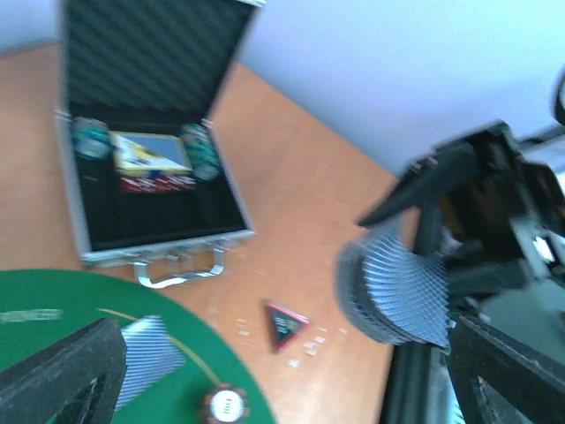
1. From the camera's point of view, is point (517, 129) or point (158, 229) farther away?
point (517, 129)
2. Distance of point (199, 81) relative to point (390, 114) in cm? Leave out the unit.
45.1
3. Which is at a greater distance from the camera, point (199, 81) or point (358, 248)?
point (199, 81)
4. Could you tell me how far apart point (531, 87) and point (158, 229) really are in cm? Leave out the unit.
68.8
5. What's the straight distance from point (358, 248) over to point (124, 181) in cm? Leave out the unit.
36.0
6. Camera distance of point (531, 87) in cm? Leave out the unit.
62.5
7. Looking at this photo, what's the depth of point (390, 114) in cm? Leave out the unit.
75.5
